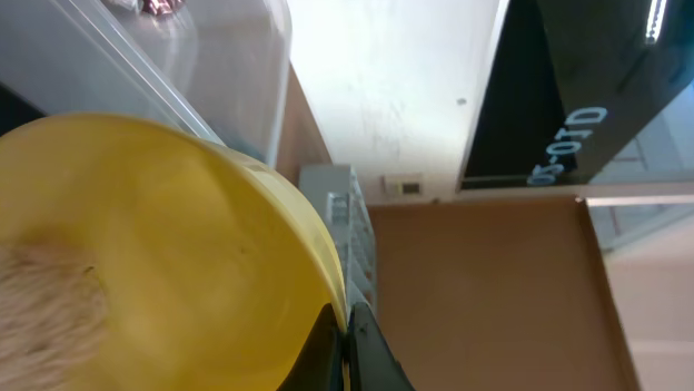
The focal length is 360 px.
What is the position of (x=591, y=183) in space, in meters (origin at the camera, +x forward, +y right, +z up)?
(1.191, 0.816, 0.041)

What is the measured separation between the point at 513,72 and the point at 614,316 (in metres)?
0.79

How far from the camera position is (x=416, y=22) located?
0.59 m

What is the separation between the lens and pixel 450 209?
4.122 feet

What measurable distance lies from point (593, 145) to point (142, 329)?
115.8cm

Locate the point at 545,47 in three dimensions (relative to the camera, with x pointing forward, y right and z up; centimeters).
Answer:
(67.7, 37.7, 28.1)

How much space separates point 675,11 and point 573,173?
580 mm

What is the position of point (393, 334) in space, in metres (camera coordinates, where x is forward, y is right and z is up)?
(1.054, 0.135, -0.406)

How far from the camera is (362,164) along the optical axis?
3.399 ft

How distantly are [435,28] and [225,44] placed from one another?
40.5 centimetres

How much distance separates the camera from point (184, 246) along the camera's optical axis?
0.13 m

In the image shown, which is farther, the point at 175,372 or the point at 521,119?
the point at 521,119

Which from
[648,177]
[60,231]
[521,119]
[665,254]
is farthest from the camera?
[665,254]

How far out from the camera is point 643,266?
1.73 m

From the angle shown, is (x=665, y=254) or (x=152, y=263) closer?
(x=152, y=263)

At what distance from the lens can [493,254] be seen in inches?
45.47

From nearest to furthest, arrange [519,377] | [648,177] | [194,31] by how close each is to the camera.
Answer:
1. [194,31]
2. [519,377]
3. [648,177]

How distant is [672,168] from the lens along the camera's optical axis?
1.11 m

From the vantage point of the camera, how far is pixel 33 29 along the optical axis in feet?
0.66

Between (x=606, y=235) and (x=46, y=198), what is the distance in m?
1.84

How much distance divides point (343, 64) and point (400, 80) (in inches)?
4.86

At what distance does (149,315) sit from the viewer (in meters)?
0.13

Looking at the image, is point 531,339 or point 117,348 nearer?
point 117,348
